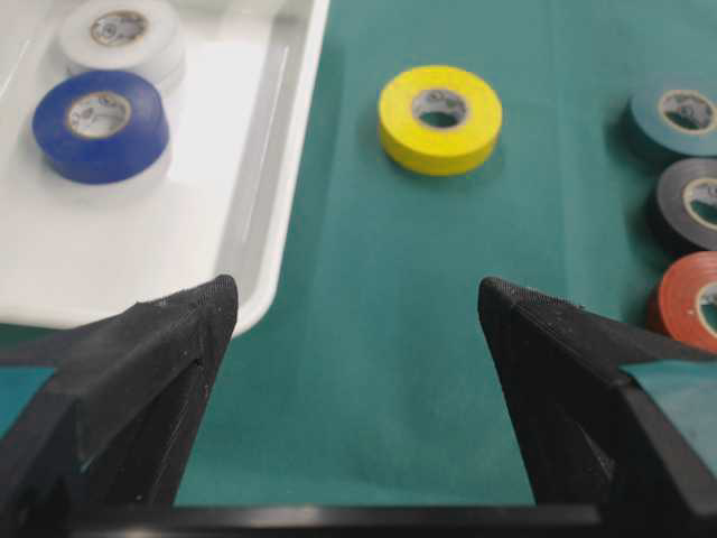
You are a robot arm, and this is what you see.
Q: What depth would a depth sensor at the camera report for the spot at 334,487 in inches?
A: 13.1 inches
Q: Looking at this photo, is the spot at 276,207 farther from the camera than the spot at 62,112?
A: no
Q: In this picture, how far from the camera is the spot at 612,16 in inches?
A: 20.2 inches
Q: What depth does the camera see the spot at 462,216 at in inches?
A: 16.4 inches
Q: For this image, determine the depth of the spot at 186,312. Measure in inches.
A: 5.3 inches
